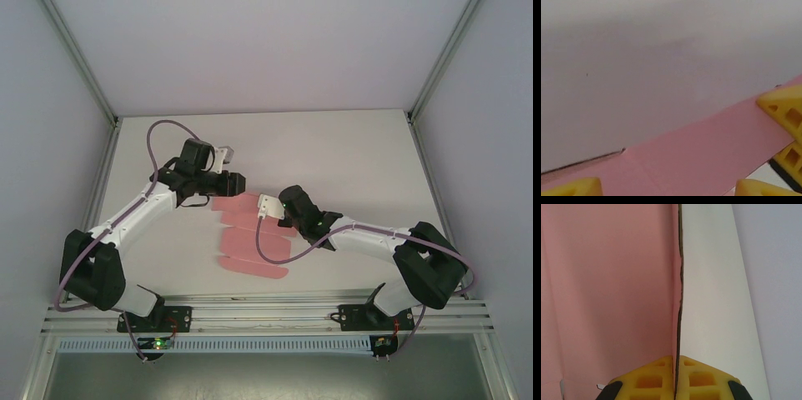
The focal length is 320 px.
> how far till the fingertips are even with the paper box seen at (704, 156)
About 5.6 centimeters, forward only.
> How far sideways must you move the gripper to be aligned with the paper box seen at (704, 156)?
Approximately 1.5 centimeters to the right.
